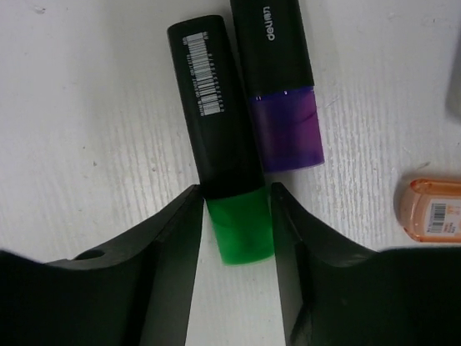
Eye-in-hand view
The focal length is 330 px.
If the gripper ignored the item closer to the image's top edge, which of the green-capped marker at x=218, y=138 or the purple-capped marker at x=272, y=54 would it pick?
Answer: The green-capped marker.
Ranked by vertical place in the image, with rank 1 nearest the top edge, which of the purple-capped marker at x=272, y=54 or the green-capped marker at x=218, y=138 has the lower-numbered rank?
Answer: The purple-capped marker.
